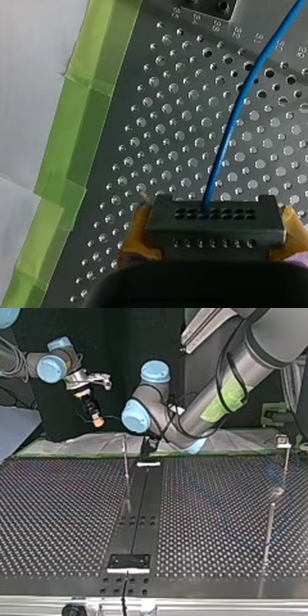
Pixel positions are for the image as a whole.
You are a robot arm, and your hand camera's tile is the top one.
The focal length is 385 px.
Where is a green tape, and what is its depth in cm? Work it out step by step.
Location: (93, 71)
Endpoints: (47, 146), (93, 160)
Span in the image = sqrt((93 - 47)^2 + (160 - 146)^2) = 48 px
Real span ≈ 5.0 cm
Depth = focal length * real span / span in the image = 385 * 5.0 / 48 = 40.1 cm
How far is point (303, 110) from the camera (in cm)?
34.7
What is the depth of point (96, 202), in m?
0.38
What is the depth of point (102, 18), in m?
0.37
